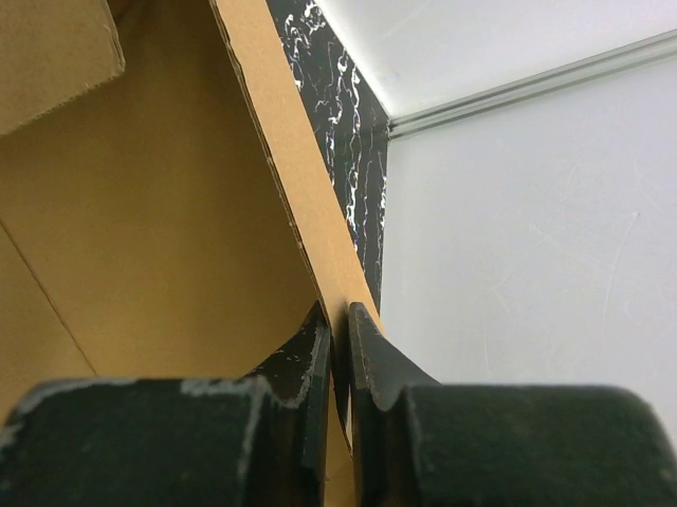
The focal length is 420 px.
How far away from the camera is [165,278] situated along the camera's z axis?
0.19m

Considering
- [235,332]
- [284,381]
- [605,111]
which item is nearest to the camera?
[284,381]

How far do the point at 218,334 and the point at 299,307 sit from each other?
4.7 centimetres

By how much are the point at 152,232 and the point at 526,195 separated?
57.0 cm

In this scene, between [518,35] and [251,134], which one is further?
[518,35]

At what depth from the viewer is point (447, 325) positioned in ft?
1.97

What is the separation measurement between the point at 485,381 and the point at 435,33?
51.0 cm

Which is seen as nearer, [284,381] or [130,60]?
[284,381]

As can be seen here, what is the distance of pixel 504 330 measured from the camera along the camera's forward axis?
0.56m

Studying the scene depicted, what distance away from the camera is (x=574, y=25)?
0.59 m

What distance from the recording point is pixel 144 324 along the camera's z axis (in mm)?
206

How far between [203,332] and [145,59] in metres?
0.12

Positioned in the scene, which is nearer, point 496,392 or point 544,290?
point 496,392

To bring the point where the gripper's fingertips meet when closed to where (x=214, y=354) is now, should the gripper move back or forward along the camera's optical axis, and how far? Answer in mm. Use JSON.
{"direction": "forward", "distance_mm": 48}

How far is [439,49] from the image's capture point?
0.64m

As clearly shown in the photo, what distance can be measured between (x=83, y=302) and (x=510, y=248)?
1.784ft

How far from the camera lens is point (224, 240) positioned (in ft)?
0.58

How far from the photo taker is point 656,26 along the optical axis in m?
0.58

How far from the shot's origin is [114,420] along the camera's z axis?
0.105 ft

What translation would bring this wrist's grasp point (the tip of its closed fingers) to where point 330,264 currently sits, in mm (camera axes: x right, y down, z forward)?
(-2, -17, -21)

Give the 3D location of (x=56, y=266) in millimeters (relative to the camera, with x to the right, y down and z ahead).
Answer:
(-147, 4, 211)

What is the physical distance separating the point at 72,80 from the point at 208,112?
8.4cm

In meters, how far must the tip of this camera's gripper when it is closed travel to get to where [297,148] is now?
0.06

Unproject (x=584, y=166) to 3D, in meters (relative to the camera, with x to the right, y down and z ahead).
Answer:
(0.349, -0.133, 0.593)

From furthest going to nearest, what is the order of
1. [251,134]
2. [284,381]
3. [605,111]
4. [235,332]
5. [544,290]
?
[605,111] → [544,290] → [235,332] → [251,134] → [284,381]

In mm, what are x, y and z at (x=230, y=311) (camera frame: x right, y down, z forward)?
(-51, 24, 187)

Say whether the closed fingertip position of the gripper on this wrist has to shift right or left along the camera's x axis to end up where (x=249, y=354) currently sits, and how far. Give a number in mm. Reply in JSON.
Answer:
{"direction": "left", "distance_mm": 41}
